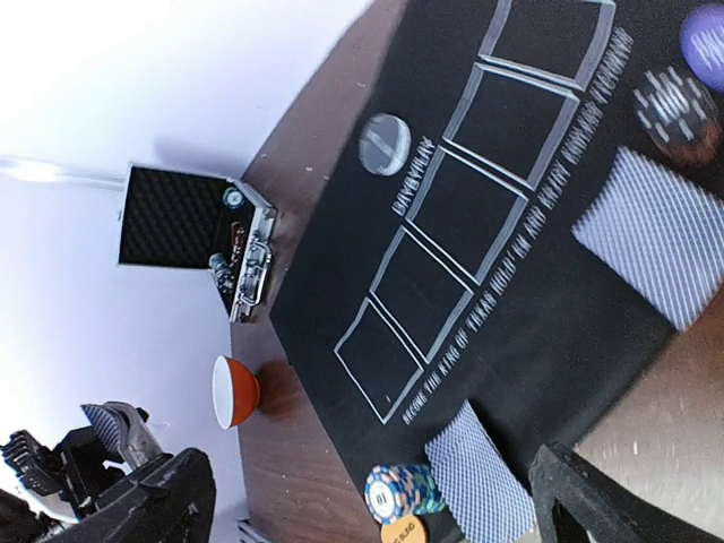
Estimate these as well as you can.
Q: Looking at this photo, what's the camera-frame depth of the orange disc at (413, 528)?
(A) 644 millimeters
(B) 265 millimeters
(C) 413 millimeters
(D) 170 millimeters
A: (B) 265 millimeters
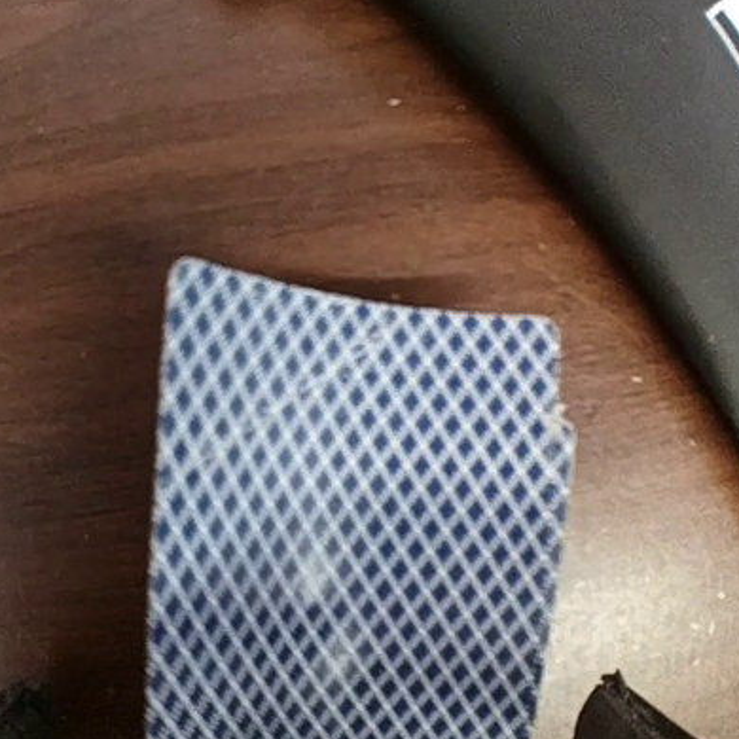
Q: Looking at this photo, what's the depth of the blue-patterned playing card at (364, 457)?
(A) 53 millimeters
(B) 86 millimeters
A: (B) 86 millimeters
